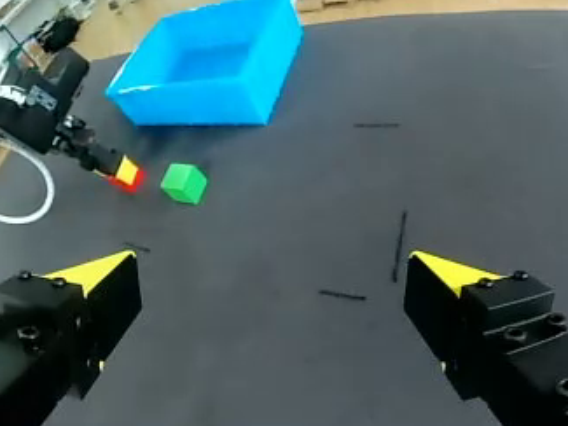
Tell which is farther away: the spot at x=346, y=334 or the spot at x=172, y=61.
(a) the spot at x=172, y=61
(b) the spot at x=346, y=334
(a) the spot at x=172, y=61

How far apart, point to point, are the spot at x=254, y=364 and the spot at x=504, y=27?
(a) 42.4 centimetres
(b) 77.7 centimetres
(a) 42.4 centimetres

Let me know how far beyond the spot at x=437, y=292 the spot at x=254, y=364 sits along the viewing direction.
(a) 17.7 centimetres
(b) 11.1 centimetres
(c) 28.2 centimetres
(a) 17.7 centimetres

